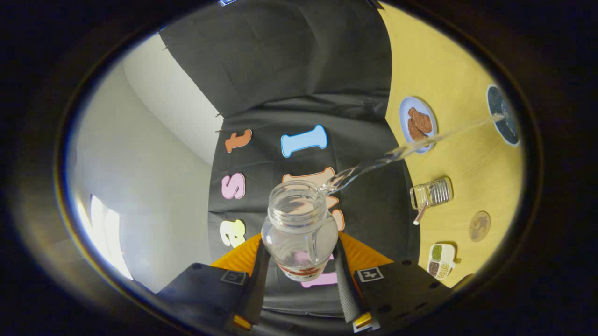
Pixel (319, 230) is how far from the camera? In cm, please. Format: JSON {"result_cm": 10.2}
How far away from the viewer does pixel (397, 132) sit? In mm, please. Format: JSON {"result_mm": 571}
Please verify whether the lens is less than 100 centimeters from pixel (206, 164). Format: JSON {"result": false}
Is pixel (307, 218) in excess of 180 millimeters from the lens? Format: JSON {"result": false}
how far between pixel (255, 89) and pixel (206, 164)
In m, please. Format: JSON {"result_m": 1.478}
